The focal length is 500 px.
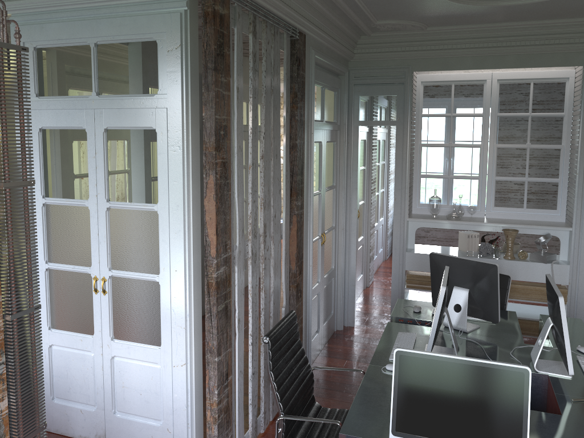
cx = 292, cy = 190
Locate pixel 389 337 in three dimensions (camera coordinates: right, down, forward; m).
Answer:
(0.63, 0.95, 3.26)

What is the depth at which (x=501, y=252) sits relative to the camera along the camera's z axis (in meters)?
5.14

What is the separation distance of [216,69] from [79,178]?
129cm

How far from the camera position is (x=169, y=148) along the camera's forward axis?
114 inches

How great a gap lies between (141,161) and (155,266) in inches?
25.2

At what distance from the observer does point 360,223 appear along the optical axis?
6.37 metres

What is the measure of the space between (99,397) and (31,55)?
7.32 ft

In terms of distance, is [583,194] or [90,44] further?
[583,194]

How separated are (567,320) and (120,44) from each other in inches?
139

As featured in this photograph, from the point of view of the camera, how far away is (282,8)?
310 cm

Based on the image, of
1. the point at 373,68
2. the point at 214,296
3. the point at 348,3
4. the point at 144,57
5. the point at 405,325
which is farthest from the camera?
the point at 373,68

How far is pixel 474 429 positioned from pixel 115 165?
2361mm

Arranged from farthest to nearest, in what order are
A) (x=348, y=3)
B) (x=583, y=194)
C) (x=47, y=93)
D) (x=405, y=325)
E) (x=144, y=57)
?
(x=583, y=194) > (x=348, y=3) > (x=405, y=325) > (x=47, y=93) > (x=144, y=57)

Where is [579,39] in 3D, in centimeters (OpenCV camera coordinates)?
(250, -132, 440)

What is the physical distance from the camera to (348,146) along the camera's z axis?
5.22 metres

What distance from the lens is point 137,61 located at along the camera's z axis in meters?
2.95

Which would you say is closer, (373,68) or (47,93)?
(47,93)

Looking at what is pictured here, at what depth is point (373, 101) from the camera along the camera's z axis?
16.9 ft

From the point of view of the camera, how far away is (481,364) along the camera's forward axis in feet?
6.05

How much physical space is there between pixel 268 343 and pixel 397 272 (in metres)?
2.91

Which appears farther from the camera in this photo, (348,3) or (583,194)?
(583,194)

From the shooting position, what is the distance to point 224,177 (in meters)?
2.63

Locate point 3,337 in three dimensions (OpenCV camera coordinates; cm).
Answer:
(-86, 44, 150)
